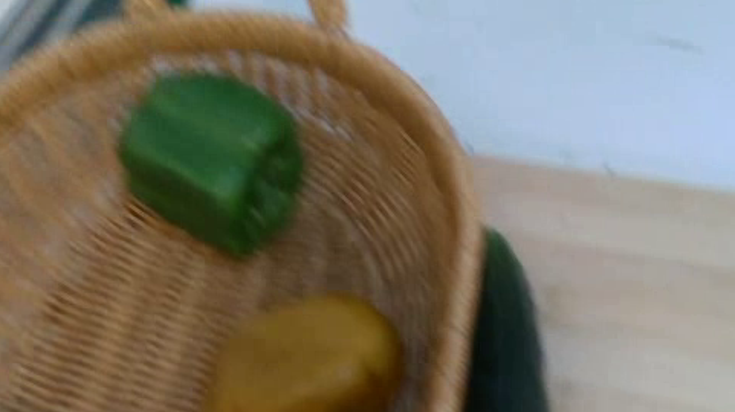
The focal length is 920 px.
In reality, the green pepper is 8.7 cm wide.
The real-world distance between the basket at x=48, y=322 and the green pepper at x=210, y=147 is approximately 12.3 cm.
